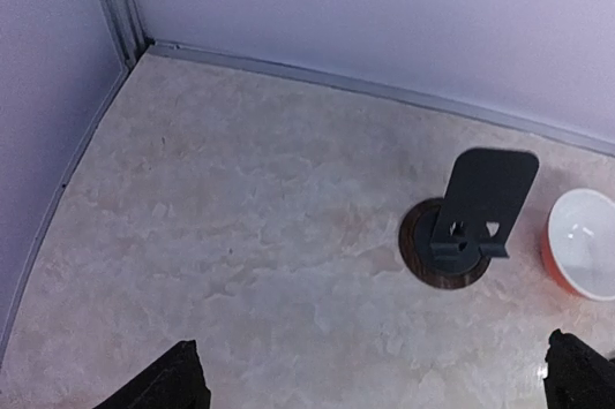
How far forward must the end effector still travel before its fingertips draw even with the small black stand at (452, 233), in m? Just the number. 0.208
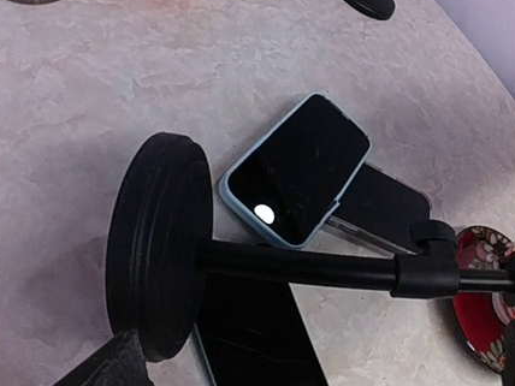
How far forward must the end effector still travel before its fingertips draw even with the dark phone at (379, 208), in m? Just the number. 0.240
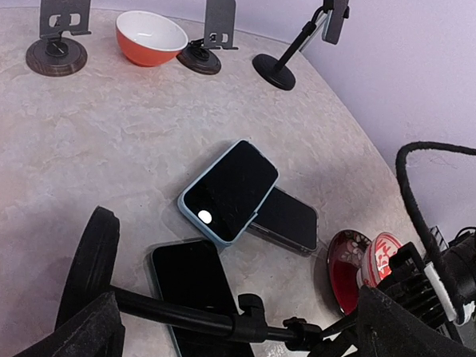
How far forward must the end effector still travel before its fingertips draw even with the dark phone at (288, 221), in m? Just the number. 0.231
